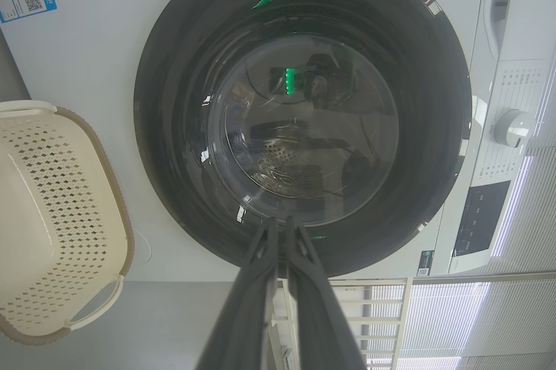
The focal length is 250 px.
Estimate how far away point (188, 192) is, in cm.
41.3
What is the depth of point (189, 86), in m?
0.351
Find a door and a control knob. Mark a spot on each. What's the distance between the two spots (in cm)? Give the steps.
Door: pixel (175, 127), depth ≈ 37.2 cm
Control knob: pixel (513, 127), depth ≈ 40.1 cm
Difference in the image plane ≈ 54.0 cm
Depth difference = 40.1 - 37.2 = 2.9 cm
Distance = √(difference in the image plane² + depth difference²) = √(54.0² + 2.9²) = 54.1 cm
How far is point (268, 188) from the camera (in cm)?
44.6
